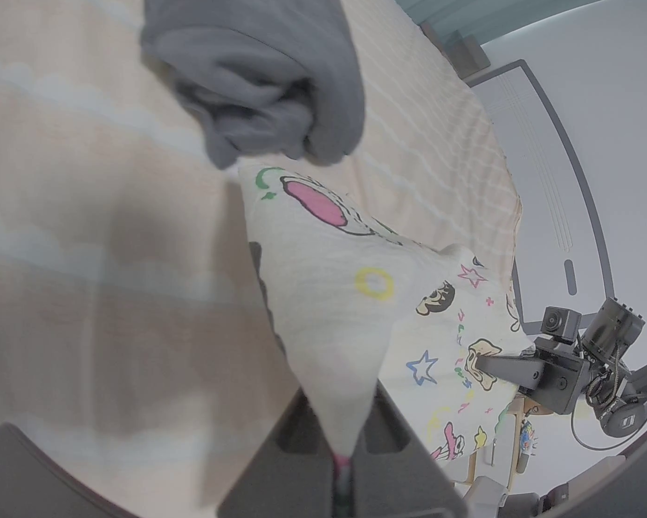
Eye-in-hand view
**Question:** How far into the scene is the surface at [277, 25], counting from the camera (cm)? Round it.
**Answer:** About 9 cm.

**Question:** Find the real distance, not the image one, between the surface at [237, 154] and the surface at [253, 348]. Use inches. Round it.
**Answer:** About 5 in.

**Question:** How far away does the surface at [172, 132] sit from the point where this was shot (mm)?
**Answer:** About 116 mm.

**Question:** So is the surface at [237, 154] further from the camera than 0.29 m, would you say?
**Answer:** No.

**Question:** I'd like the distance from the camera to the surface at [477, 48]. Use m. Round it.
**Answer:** About 1.02 m.

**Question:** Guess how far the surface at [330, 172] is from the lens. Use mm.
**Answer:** About 202 mm.

